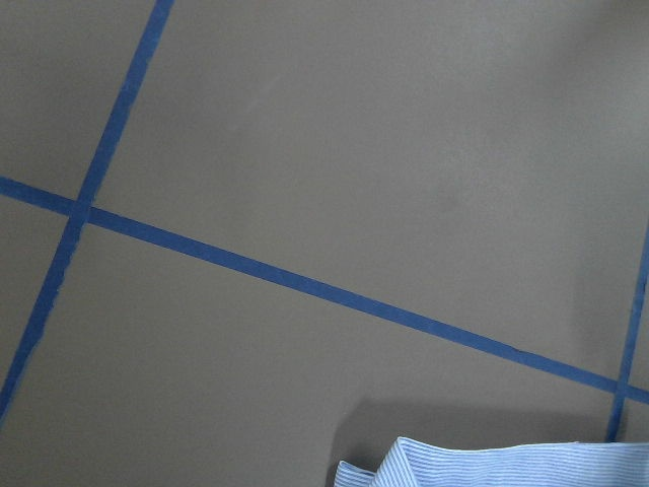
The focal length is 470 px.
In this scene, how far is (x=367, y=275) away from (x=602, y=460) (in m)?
0.212

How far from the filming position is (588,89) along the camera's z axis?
36.6 cm

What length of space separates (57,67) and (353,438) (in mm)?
289

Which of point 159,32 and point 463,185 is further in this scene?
point 463,185

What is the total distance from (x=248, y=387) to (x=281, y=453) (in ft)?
0.150

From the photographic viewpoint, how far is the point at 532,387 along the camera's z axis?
33.4 centimetres

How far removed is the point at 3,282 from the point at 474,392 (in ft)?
0.979

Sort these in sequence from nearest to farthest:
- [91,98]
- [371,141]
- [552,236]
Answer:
[91,98] < [371,141] < [552,236]

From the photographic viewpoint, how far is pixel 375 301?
0.312 metres

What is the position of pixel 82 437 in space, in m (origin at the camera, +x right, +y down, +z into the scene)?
(-0.137, 0.108, 0.265)

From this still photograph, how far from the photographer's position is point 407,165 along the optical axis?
32.5 centimetres

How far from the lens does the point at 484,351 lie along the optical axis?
1.075 feet

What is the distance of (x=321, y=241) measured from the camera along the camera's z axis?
0.306 m

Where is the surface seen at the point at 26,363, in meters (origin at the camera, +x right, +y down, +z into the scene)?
(-0.165, 0.065, 0.261)

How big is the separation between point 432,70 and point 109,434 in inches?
12.34

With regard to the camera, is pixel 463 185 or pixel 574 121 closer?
pixel 463 185

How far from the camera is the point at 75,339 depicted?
0.879 feet

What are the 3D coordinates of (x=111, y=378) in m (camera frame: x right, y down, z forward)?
(-0.123, 0.076, 0.271)

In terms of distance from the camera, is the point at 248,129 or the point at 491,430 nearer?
the point at 248,129

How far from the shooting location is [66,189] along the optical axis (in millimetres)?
272

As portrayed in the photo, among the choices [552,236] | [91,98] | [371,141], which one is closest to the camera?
[91,98]

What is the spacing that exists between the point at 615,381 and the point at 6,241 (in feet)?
1.368

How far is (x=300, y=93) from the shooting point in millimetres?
310
